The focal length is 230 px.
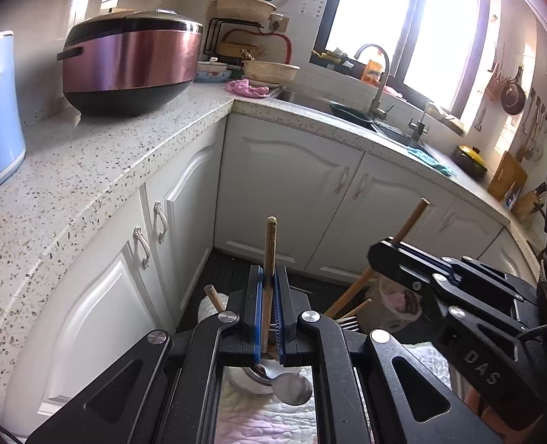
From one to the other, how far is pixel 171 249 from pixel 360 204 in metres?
0.65

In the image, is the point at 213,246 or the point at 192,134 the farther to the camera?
the point at 213,246

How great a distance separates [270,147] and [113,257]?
57.4cm

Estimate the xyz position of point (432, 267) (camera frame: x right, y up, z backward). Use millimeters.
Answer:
(87, -25, -100)

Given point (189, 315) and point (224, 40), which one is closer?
point (189, 315)

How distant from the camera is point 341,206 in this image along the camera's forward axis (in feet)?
2.68

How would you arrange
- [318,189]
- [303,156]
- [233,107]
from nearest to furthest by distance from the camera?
[233,107] < [303,156] < [318,189]

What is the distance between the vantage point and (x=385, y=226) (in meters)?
0.84

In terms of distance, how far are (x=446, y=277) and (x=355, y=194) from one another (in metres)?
0.72

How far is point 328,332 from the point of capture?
0.07 metres

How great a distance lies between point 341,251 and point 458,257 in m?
0.67

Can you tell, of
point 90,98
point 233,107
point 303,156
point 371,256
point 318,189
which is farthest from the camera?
point 318,189

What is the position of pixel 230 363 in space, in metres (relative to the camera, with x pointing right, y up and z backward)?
(-0.014, -0.049, -0.067)

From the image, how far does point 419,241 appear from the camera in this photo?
0.86 meters

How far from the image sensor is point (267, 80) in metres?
0.80

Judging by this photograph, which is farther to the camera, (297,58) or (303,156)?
(297,58)

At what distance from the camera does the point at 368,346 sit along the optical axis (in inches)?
2.59

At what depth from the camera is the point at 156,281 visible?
465 millimetres

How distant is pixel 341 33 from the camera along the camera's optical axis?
914 mm

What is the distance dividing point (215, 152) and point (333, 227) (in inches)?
20.92

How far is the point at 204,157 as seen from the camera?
586 millimetres

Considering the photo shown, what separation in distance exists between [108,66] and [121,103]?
8.3 cm

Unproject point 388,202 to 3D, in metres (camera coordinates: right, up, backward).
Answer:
(0.430, 0.072, -0.770)
